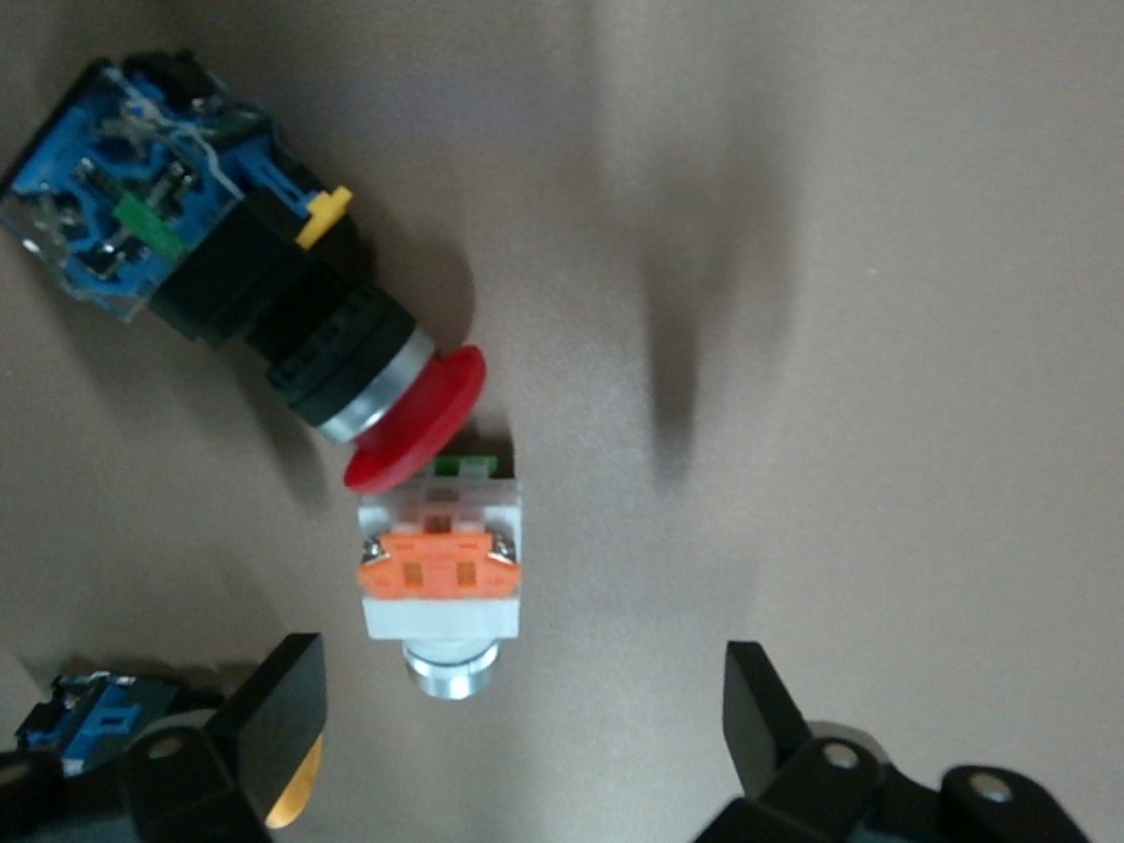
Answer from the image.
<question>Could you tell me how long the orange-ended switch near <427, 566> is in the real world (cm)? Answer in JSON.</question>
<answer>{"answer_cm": 3.5}</answer>
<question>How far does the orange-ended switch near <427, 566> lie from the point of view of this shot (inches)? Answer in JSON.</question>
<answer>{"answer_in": 5.9}</answer>
